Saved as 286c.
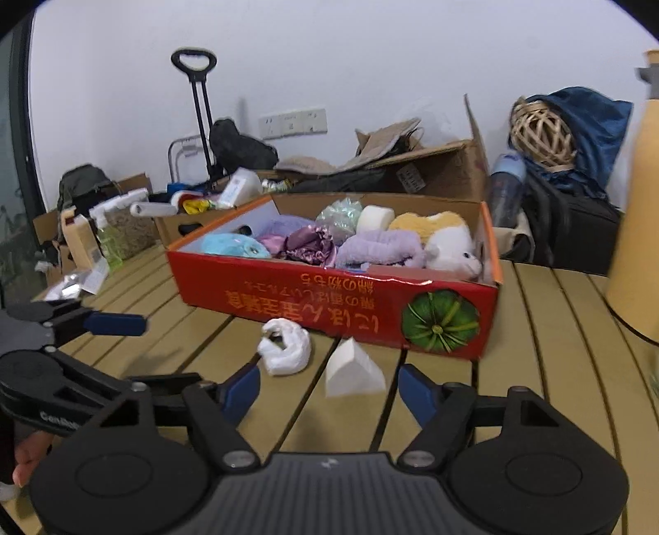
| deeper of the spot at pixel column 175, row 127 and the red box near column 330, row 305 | the spot at pixel column 175, row 127 |
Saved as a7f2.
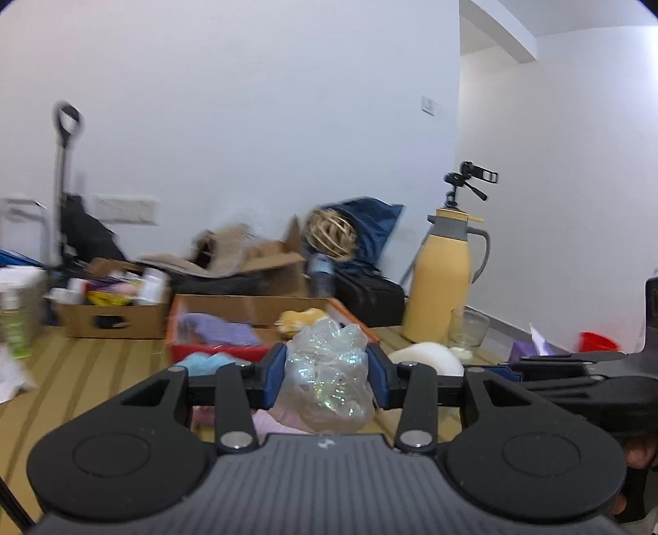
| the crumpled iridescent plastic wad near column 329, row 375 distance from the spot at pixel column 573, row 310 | 2.28 metres |
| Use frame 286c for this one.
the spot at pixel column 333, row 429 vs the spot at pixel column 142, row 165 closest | the spot at pixel column 333, row 429 |
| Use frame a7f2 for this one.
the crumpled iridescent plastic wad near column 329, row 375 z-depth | 0.14 metres |
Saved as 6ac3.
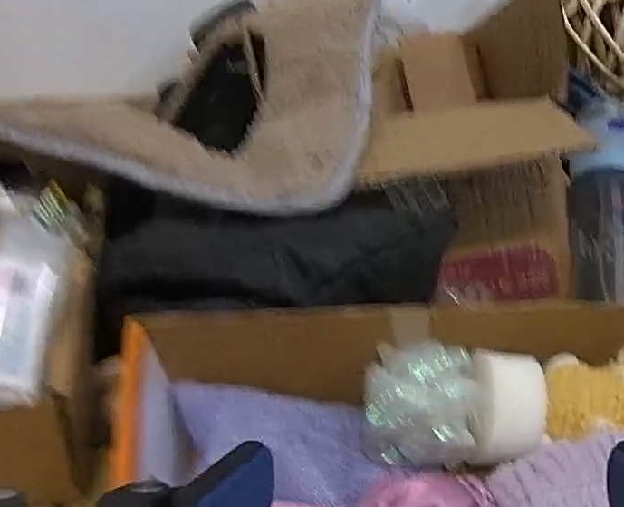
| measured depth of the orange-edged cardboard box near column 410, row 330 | 0.35 metres |
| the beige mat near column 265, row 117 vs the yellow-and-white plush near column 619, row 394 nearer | the yellow-and-white plush |
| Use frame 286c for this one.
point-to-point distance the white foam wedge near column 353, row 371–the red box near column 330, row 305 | 0.07 metres |
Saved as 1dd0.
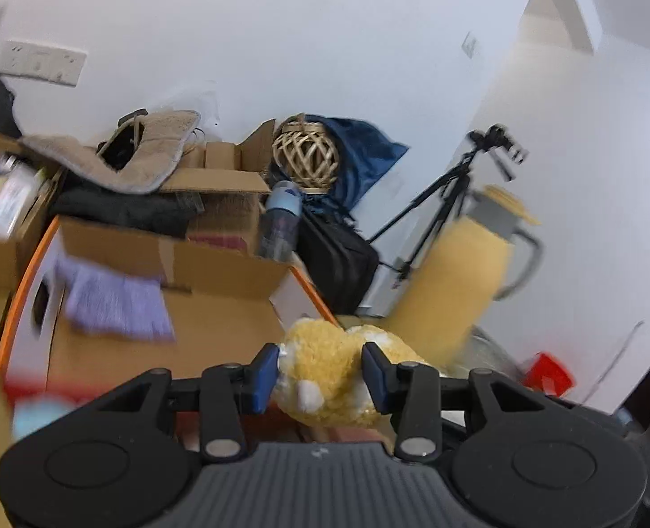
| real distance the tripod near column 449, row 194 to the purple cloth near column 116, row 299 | 1.01 metres |
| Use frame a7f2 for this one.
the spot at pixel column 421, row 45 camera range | 1.24 metres |
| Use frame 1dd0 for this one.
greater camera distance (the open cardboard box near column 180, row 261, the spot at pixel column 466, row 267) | the spot at pixel column 466, row 267 |
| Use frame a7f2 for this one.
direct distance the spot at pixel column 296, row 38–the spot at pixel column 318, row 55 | 0.13 metres |
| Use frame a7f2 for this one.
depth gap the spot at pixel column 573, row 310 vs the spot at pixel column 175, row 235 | 0.61 metres |
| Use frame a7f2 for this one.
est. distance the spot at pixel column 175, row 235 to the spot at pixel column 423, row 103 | 1.31 metres |
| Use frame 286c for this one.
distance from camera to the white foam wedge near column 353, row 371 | 0.20 metres |
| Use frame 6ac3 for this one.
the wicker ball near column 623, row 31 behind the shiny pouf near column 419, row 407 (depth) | 0.39 metres |
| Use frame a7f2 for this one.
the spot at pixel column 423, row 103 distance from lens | 1.33 metres |
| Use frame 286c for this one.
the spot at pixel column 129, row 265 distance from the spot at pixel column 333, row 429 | 0.53 metres |
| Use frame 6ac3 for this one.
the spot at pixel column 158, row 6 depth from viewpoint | 0.77 metres |
